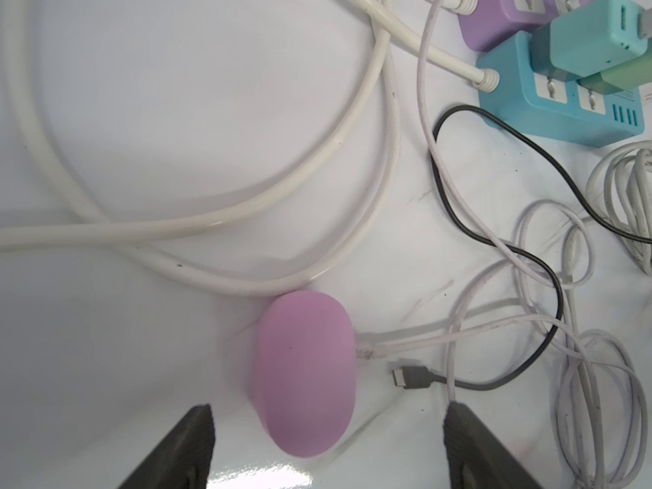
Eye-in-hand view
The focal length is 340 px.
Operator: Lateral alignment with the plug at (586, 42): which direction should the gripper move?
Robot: right
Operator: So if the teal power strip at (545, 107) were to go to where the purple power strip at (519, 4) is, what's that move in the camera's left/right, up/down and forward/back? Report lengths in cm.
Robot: 1.8 left, 6.2 up, 0.1 back
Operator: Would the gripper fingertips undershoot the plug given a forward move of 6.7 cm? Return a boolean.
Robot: True
